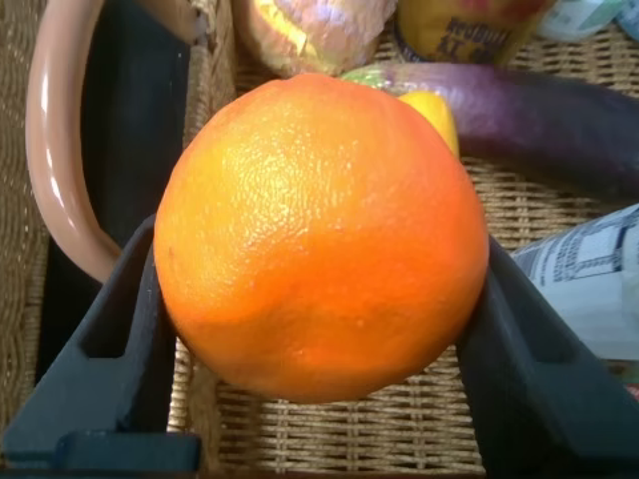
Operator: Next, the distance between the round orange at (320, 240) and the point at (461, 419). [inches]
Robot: ~6.5 inches
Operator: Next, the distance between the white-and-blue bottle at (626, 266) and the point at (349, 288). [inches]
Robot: ~3.8 inches
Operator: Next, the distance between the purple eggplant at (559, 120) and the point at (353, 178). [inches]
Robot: ~6.3 inches
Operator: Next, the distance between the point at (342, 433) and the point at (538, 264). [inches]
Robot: ~4.4 inches
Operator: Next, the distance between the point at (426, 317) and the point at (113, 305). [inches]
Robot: ~2.5 inches
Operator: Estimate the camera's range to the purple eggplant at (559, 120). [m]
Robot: ~0.198 metres
